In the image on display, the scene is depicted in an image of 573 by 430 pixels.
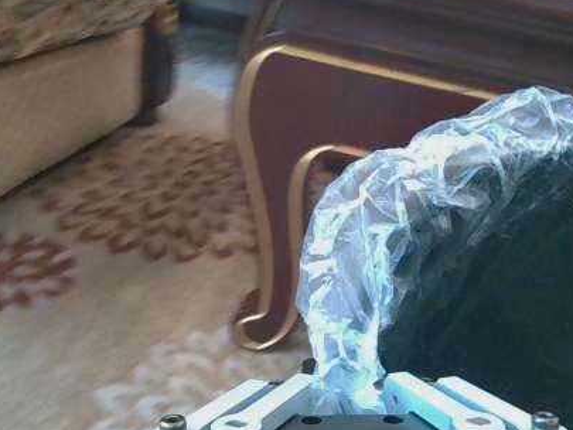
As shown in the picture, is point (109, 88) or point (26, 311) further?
point (109, 88)

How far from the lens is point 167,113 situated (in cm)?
153.8

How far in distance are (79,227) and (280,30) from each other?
22.40 inches

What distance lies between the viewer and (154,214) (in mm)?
1058

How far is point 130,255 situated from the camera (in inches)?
36.49

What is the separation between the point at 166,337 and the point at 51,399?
6.66 inches

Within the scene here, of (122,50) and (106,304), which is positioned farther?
(122,50)

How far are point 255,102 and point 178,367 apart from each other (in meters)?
0.351

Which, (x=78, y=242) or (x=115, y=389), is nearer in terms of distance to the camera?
(x=115, y=389)

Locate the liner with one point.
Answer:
[422, 218]

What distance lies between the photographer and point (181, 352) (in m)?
0.742

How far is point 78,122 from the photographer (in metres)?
1.116

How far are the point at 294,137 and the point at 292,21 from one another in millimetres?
122

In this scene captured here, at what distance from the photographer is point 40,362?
0.689m

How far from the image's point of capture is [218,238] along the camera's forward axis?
101.8cm

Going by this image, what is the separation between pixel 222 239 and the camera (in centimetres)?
101.5

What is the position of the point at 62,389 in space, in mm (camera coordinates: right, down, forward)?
(-263, 206, 658)

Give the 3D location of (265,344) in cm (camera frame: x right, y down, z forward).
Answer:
(-2.9, 17.8, 76.0)
